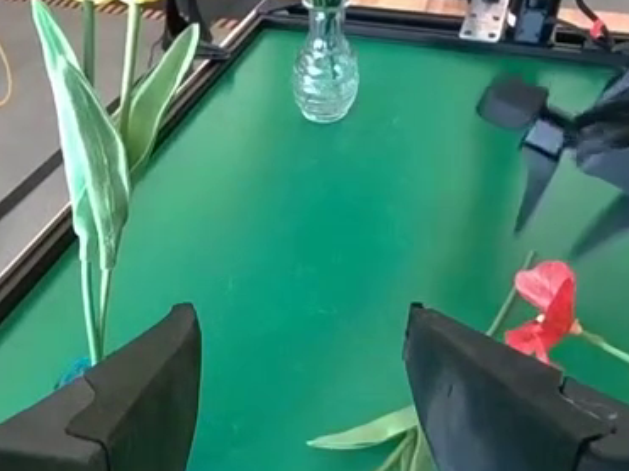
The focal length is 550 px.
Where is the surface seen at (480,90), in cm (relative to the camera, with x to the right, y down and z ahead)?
(19.9, -17.6, 69.0)

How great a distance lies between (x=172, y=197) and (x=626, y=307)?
413 millimetres

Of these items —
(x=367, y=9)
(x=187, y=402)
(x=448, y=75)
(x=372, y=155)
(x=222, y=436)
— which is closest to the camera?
(x=187, y=402)

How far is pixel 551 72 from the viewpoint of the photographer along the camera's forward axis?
2.348ft

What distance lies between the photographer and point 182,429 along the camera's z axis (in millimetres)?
86

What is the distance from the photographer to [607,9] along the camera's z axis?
988 mm

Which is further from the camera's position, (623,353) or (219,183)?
(219,183)

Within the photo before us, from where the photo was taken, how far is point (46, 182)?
1945 mm

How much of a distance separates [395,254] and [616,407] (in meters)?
0.428

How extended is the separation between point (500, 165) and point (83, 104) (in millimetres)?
477

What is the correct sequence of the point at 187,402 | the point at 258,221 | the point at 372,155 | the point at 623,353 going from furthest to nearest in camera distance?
the point at 372,155 → the point at 258,221 → the point at 623,353 → the point at 187,402

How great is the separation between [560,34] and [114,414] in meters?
0.830

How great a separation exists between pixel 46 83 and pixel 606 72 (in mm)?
2439

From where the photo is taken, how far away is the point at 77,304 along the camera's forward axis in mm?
450

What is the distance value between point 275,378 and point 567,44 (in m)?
0.602

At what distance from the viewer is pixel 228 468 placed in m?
0.352

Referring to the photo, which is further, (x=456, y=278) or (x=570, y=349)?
(x=456, y=278)

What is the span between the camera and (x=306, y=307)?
45.1 cm

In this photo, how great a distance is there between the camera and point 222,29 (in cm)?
279.4

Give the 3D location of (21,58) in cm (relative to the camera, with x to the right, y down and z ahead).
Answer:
(-150.2, -90.9, 264.8)

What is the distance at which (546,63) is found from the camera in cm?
73.3

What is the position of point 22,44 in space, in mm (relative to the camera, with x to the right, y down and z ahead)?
(-1554, -1018, 2756)

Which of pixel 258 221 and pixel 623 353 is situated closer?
pixel 623 353
